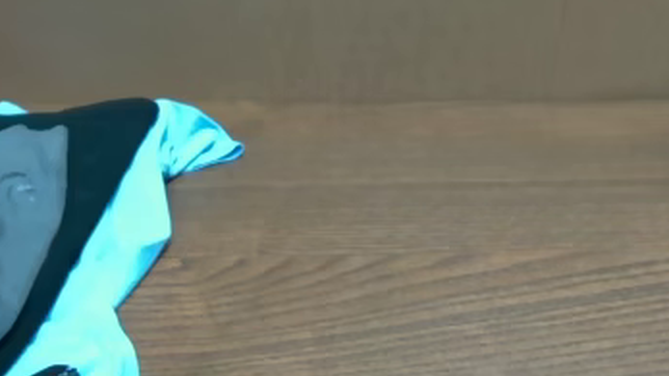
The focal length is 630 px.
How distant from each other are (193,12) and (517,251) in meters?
0.359

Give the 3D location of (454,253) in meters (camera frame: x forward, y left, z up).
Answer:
(0.406, -0.079, -0.043)

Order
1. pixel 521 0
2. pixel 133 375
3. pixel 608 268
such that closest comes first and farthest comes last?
pixel 133 375 < pixel 608 268 < pixel 521 0

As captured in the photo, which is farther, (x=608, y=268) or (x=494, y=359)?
(x=608, y=268)

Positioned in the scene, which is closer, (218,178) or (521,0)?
(218,178)

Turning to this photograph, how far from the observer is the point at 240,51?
59.4cm

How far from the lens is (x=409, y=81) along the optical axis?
61.1 cm

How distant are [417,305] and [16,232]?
23.1cm

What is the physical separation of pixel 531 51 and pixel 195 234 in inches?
14.43

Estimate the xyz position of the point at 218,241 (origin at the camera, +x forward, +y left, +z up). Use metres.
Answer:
(0.421, 0.075, -0.035)

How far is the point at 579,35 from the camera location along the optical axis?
1.924 feet

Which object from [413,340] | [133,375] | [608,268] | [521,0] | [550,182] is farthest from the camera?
[521,0]

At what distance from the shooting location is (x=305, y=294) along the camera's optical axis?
0.375 metres

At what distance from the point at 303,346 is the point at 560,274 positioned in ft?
0.546

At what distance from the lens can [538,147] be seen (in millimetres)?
532

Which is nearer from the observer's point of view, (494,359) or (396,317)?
(494,359)

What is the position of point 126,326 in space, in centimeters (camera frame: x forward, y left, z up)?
(35.4, 11.3, -7.6)

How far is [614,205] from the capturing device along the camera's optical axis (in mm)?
451

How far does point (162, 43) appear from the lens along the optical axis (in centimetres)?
59.0

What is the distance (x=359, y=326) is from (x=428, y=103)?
32.2 cm

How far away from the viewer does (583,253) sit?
40.2 cm

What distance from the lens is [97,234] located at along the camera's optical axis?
0.392m
